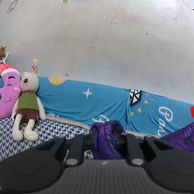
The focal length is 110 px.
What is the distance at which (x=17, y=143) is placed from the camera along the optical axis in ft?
0.965

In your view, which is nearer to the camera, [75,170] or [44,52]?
[75,170]

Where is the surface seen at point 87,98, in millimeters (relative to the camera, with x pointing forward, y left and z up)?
(479, 42, -5)

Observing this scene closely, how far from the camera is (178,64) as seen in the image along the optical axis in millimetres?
442

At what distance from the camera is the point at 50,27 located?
21.46 inches

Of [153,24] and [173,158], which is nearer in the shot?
[173,158]

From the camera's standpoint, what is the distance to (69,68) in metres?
0.584

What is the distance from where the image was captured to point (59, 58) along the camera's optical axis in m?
0.582

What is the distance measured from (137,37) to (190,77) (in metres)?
0.359

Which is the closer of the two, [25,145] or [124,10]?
[25,145]

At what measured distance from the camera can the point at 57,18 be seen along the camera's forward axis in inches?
20.50

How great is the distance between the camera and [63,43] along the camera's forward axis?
55.6cm

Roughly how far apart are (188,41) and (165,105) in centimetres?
39.9

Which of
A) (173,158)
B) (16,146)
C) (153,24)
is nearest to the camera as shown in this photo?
(173,158)

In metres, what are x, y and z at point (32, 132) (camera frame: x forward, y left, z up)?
(0.328, 0.230, -0.122)

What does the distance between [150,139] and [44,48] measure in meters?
0.715

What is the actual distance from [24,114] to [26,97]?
0.084 m

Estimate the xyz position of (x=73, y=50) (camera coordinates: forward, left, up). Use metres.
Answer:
(0.555, 0.127, 0.251)

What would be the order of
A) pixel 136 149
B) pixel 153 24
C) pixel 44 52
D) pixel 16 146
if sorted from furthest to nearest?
pixel 44 52 → pixel 153 24 → pixel 16 146 → pixel 136 149

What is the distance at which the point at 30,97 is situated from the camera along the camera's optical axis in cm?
43.2

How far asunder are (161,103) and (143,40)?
12.44 inches

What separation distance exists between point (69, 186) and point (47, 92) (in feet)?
1.744

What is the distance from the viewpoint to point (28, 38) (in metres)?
0.592
